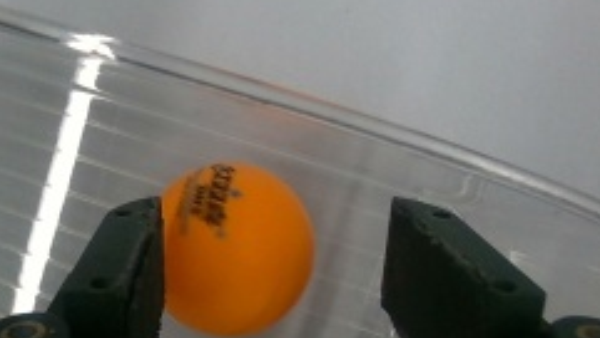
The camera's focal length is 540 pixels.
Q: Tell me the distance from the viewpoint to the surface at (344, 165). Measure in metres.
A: around 0.157 metres
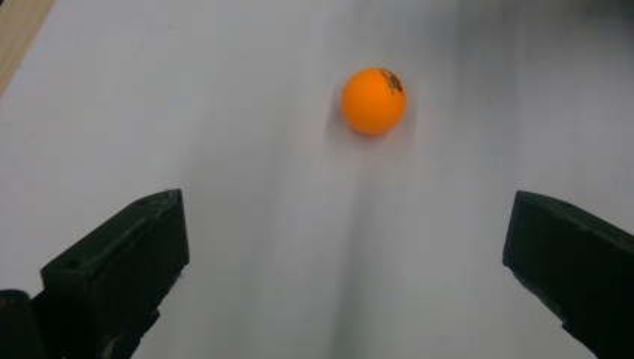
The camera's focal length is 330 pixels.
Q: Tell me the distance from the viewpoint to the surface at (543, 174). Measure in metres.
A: around 0.196 metres
